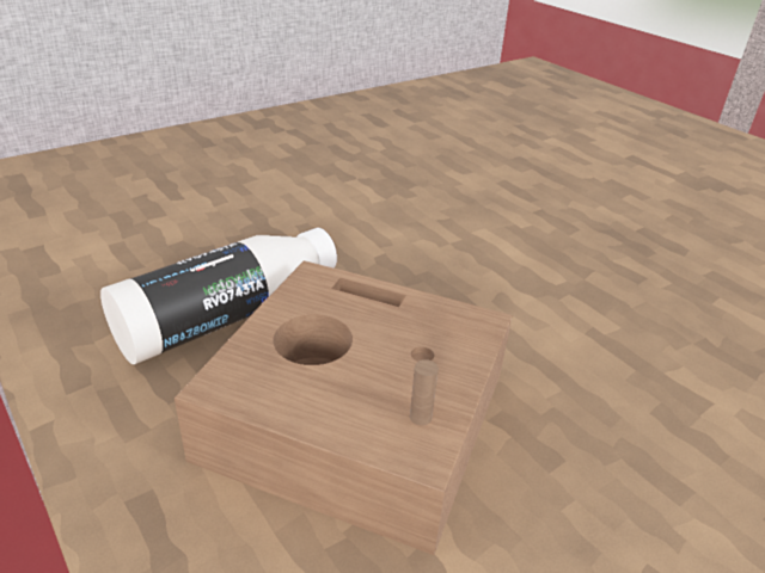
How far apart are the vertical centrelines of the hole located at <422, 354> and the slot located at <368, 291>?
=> 59 millimeters
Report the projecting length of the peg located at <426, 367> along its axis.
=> 30 millimeters
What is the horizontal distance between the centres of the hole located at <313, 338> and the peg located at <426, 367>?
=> 74 millimeters
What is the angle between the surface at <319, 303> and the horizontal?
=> 0 degrees
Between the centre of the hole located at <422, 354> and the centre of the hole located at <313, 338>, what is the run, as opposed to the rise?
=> 57 millimeters
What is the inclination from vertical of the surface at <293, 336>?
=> 0 degrees
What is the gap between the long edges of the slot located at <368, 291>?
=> 12 millimeters
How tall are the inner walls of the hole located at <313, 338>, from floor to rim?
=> 31 millimeters
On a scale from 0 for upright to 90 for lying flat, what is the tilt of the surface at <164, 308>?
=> 38 degrees
